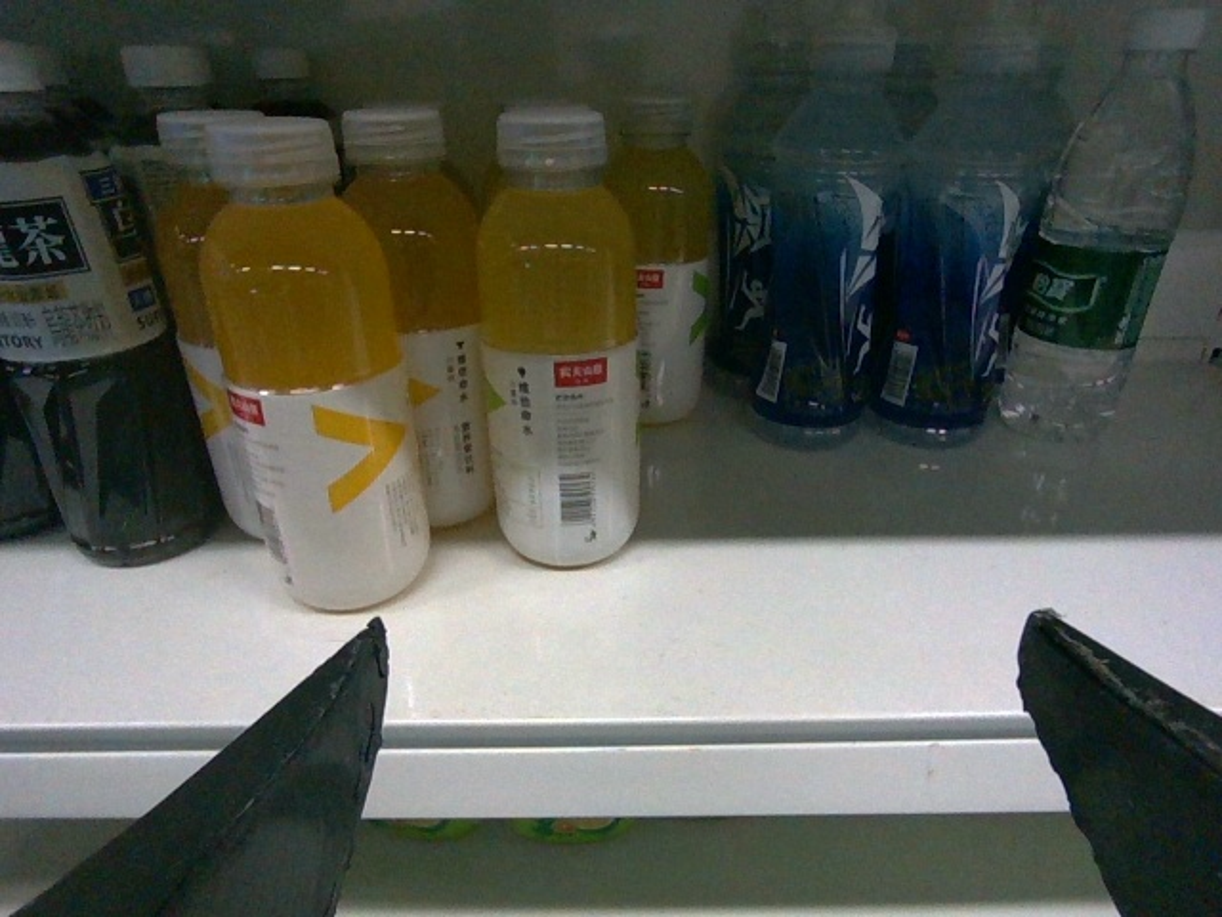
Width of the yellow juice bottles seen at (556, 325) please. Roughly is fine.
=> About 6 cm.
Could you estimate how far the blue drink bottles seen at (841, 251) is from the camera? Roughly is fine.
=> That's 40 cm.
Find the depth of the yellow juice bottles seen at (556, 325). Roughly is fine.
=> Roughly 29 cm.
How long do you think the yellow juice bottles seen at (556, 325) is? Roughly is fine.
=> Probably 19 cm.
